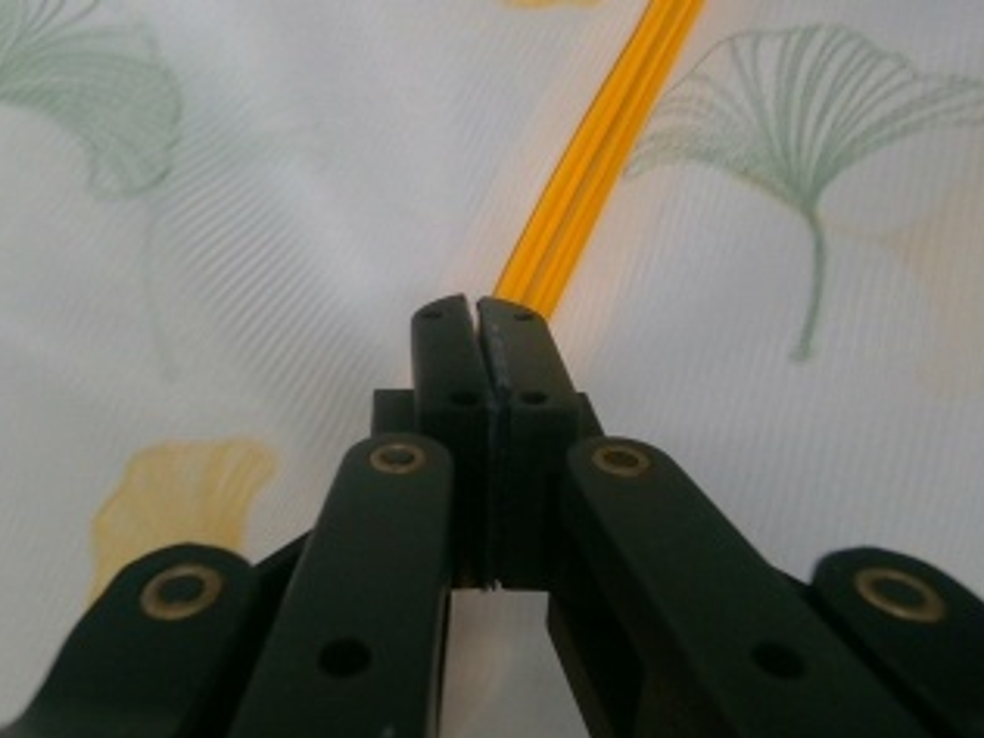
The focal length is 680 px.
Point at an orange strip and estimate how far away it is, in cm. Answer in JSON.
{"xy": [599, 147], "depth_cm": 12.5}
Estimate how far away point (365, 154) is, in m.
0.12
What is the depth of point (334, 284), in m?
0.12
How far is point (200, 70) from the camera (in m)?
0.13
